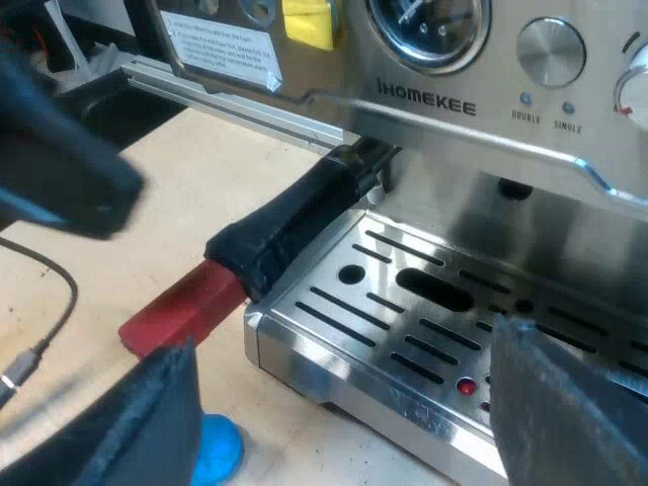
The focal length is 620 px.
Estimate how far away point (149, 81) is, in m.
0.81
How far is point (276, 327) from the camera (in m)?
0.41
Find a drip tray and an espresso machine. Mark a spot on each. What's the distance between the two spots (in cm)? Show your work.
Drip tray: at (381, 333), depth: about 38.7 cm
Espresso machine: at (507, 210), depth: about 37.6 cm
Gap across the image: about 10.8 cm
Depth gap = 38.7 - 37.6 = 1.1 cm
Straight-line distance = sqrt(gap across the image^2 + depth gap^2) = sqrt(10.8^2 + 1.1^2) = 10.9 cm
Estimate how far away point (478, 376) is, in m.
0.35
